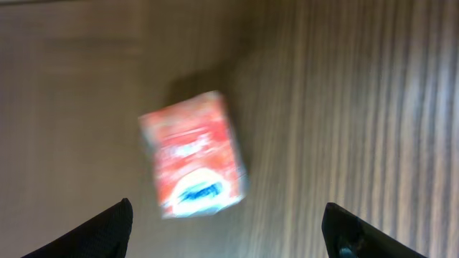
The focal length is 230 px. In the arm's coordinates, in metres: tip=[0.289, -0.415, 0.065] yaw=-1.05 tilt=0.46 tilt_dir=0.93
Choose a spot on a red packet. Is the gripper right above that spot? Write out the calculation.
Red packet: pixel (199, 171)
Spot straight below the gripper: (247, 176)
Offset right in the picture ≈ -0.027 m
Offset up in the picture ≈ 0.006 m
Picture right, in the arm's axes = (cos(yaw), sin(yaw)) = (cos(-1.05), sin(-1.05)) = (0.498, -0.867)
Picture up, in the arm's axes = (-sin(yaw), cos(yaw)) = (0.867, 0.498)
Move = offset right × picture right + offset up × picture up = -0.027 × (0.498, -0.867) + 0.006 × (0.867, 0.498) = (-0.008, 0.026) m
New position = tip + move = (0.289, -0.415) + (-0.008, 0.026) = (0.281, -0.389) m
Length of the move = √((-0.008)² + 0.026²) = 0.027 m
Lined up (within 0.02 m)? 0.027 ≥ 0.02, so no
